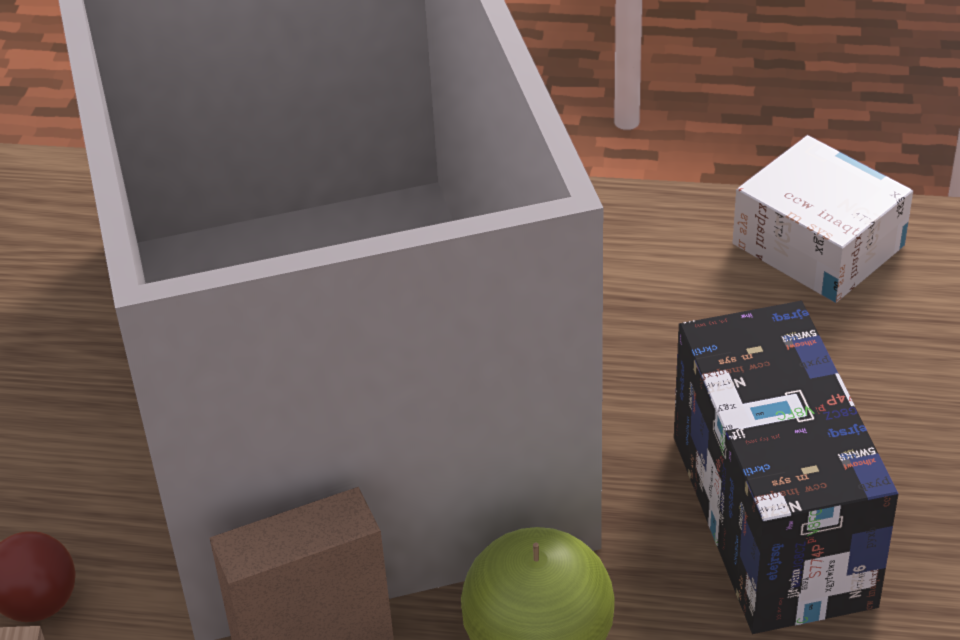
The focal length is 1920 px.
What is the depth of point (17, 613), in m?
0.897
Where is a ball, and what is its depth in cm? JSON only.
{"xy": [34, 576], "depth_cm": 89.1}
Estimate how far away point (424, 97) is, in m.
1.091
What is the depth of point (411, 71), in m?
1.076
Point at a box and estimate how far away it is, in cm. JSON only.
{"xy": [782, 467], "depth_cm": 85.9}
